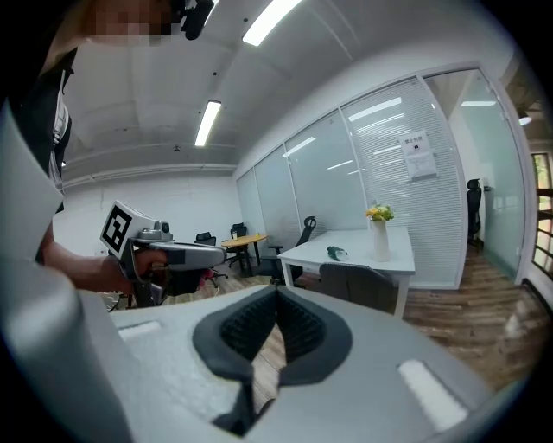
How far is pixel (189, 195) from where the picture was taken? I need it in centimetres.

~312 centimeters

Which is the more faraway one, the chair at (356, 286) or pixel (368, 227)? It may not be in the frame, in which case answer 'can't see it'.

pixel (368, 227)

